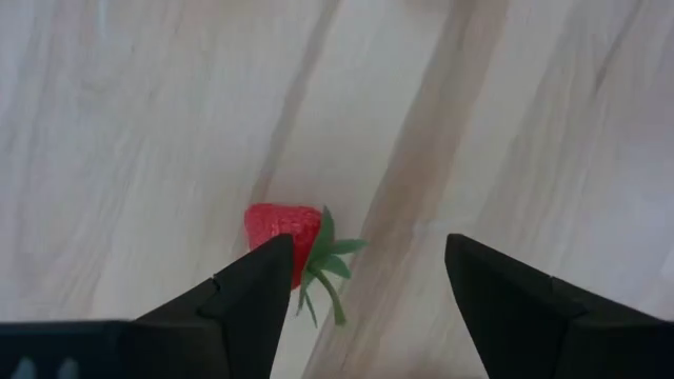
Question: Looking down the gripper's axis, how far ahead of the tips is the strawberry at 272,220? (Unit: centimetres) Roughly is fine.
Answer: 2 centimetres

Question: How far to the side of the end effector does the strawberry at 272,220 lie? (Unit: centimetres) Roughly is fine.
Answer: left: 4 centimetres

